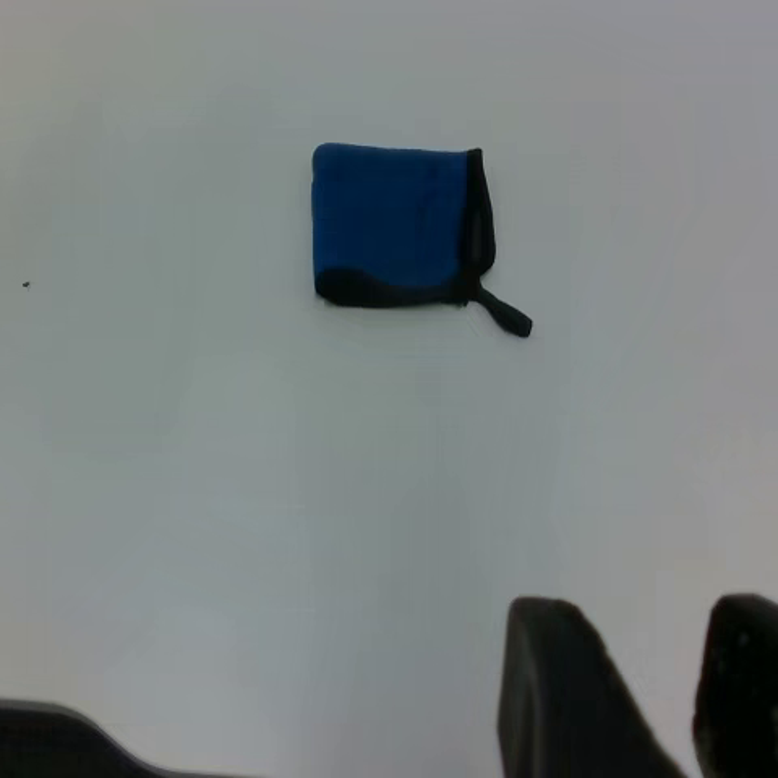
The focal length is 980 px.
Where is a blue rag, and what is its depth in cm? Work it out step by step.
Position in the image: (401, 218)
Endpoints: (313, 236), (495, 242)
Size in the image = √((495 - 313)² + (242 - 236)²) = 182 px
Actual size ≈ 11.0 cm
Depth = focal length · actual size / size in the image = 980 · 11.0 / 182 = 59.2 cm
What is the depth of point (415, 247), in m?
0.59
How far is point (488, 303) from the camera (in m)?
0.58
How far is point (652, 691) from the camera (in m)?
0.47
